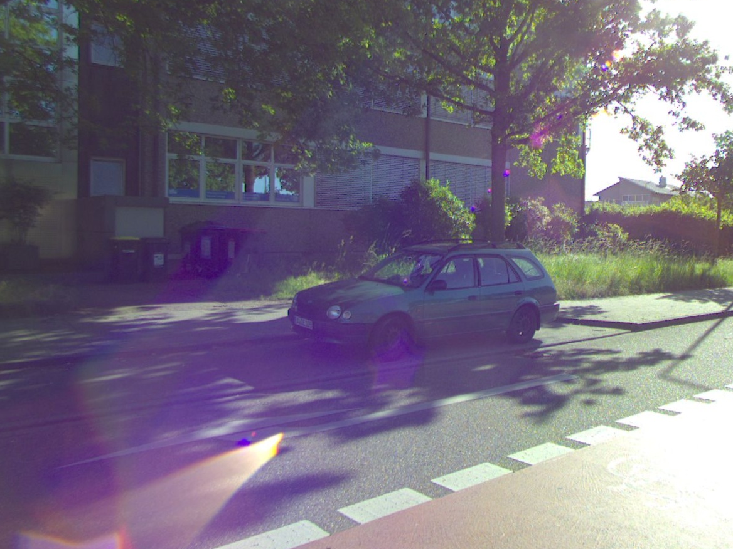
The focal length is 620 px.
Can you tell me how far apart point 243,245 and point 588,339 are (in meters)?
9.04

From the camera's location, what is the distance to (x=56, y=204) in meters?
17.7

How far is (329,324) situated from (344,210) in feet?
51.5

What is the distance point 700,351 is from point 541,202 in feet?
71.2

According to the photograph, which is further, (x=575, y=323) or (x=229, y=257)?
(x=229, y=257)

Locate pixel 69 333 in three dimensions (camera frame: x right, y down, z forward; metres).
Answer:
(-3.78, 0.72, 8.55)

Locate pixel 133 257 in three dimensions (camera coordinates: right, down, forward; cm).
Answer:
(-533, -40, 1507)

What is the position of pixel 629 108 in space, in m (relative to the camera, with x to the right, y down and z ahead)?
(7.77, -4.73, 17.49)

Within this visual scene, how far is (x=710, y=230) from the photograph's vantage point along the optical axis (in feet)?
86.6

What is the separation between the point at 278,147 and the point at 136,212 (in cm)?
795

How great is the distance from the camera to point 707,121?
590 inches

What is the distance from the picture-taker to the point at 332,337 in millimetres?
7698

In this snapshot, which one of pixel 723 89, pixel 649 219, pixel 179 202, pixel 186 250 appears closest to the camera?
pixel 723 89

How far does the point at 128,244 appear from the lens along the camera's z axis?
49.0ft

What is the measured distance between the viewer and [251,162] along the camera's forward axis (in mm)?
21078

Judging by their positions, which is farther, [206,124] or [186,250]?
[206,124]

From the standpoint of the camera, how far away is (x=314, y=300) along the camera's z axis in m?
8.00

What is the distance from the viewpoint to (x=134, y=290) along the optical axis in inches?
518

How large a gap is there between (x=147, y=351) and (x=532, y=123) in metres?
11.0

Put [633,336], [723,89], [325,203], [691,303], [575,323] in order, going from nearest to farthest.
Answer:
[633,336]
[575,323]
[691,303]
[723,89]
[325,203]

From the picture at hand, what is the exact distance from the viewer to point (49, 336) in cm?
835

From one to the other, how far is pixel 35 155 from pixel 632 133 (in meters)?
17.0

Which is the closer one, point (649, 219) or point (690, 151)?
point (690, 151)
